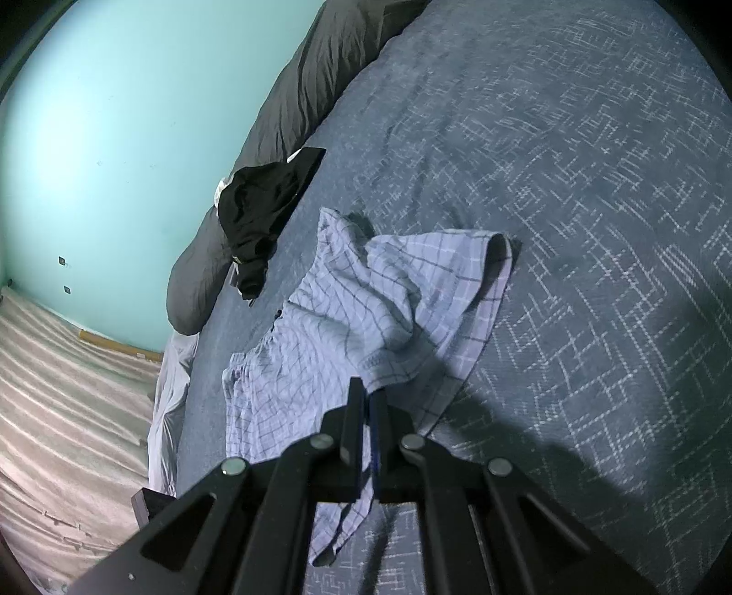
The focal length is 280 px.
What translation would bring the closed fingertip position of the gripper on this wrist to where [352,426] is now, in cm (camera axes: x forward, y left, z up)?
(-4.0, 0.5, -0.1)

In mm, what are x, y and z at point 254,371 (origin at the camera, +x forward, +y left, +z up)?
(312, 132, -68)

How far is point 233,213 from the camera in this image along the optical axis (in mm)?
652

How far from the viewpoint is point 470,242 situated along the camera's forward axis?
0.126 m

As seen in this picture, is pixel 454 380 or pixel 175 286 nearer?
pixel 454 380

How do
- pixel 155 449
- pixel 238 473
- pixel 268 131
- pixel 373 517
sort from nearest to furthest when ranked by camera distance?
pixel 238 473, pixel 373 517, pixel 268 131, pixel 155 449

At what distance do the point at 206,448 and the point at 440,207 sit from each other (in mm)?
632

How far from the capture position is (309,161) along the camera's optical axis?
501 millimetres

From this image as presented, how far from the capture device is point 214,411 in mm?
513

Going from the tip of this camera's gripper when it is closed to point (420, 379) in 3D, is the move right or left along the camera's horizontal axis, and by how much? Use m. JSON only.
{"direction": "right", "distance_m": 0.027}

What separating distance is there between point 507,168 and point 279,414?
272 mm

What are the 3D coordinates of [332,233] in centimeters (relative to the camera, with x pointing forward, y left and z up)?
(25.3, 3.0, 7.5)

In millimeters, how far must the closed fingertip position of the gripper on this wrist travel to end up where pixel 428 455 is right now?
60

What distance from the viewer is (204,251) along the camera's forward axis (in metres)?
0.961

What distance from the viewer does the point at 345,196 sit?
0.305 meters

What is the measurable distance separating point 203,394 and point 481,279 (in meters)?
0.817

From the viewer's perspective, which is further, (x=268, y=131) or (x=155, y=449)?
(x=155, y=449)

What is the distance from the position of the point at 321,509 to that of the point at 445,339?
143 millimetres

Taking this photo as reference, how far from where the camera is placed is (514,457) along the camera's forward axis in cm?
8.9

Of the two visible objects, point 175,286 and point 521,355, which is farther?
point 175,286

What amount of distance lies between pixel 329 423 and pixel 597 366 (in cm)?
9.9

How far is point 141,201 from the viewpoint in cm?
95.1

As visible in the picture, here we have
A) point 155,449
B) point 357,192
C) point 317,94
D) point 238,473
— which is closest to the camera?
point 238,473

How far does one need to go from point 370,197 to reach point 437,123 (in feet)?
0.324

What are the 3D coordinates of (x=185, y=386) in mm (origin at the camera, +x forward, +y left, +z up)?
(1131, 869, -350)

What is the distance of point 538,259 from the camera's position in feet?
0.352

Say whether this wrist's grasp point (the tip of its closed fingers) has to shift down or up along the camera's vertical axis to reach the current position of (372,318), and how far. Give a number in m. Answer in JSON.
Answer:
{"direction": "up", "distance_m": 0.034}
